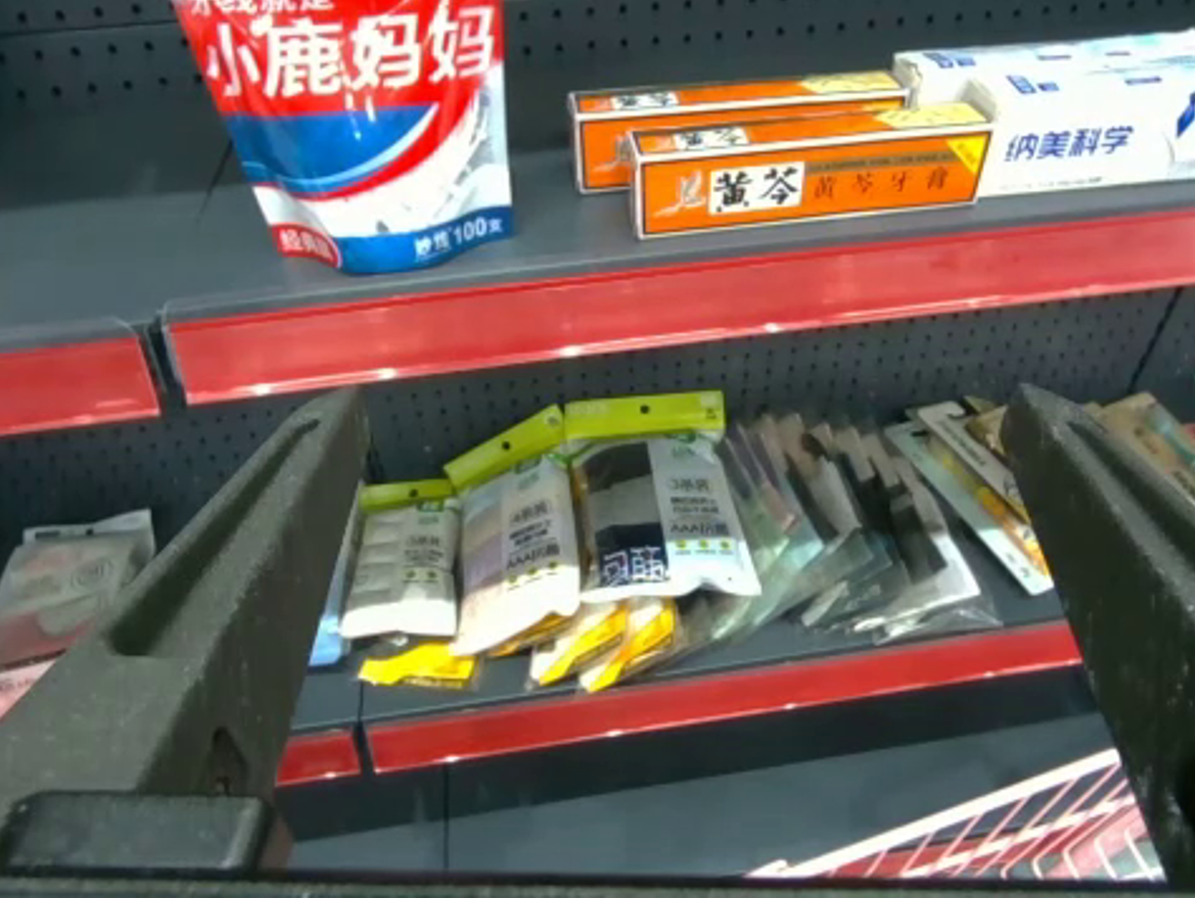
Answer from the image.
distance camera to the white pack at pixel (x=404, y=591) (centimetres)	71.4
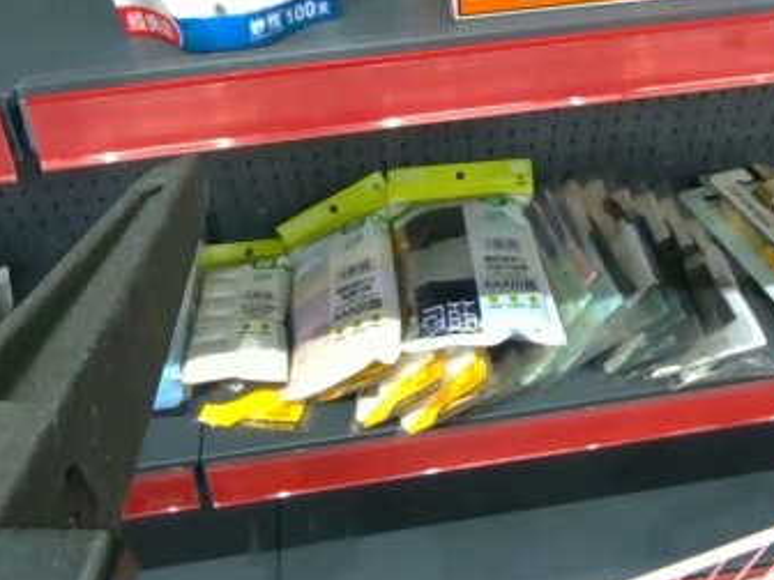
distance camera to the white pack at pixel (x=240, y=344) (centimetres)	71.2
